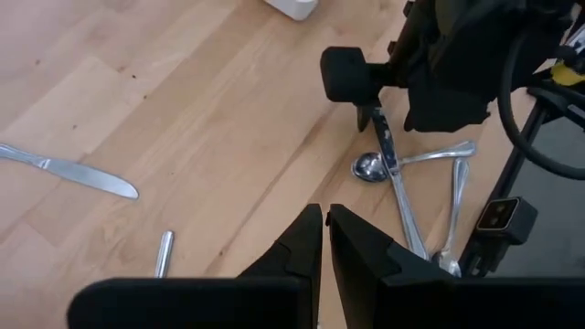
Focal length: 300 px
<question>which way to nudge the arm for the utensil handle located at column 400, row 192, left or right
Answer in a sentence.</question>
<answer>To reach the utensil handle located at column 400, row 192, the hand has to go right.</answer>
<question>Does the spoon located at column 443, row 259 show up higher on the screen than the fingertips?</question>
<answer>No.</answer>
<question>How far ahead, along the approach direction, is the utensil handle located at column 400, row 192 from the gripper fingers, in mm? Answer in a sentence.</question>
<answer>Only counting the approach direction, the utensil handle located at column 400, row 192 is forward of the fingertip plane by 227 millimetres.</answer>
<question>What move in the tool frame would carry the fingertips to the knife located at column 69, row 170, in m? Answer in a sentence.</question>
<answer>In the tool frame, the offset from the fingertips to the knife located at column 69, row 170 is 0.26 metres left, 0.06 metres down and 0.21 metres forward.</answer>
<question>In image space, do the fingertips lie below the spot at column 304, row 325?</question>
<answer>No.</answer>
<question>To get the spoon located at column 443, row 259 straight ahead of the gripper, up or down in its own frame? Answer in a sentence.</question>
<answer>In the gripper's frame, pointing straight at the spoon located at column 443, row 259 requires the gripper to move down.</answer>
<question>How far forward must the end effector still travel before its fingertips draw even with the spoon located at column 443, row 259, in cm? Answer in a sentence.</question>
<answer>The axial distance from the jaws to the spoon located at column 443, row 259 is 18 centimetres.</answer>
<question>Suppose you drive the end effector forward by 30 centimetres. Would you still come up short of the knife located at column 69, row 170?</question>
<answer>no</answer>
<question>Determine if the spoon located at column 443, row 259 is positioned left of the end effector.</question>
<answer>no</answer>
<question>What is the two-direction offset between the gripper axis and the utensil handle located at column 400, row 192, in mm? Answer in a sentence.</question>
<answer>The sideways and vertical offset from the gripper's axis to the utensil handle located at column 400, row 192 is 116 millimetres right and 94 millimetres down.</answer>
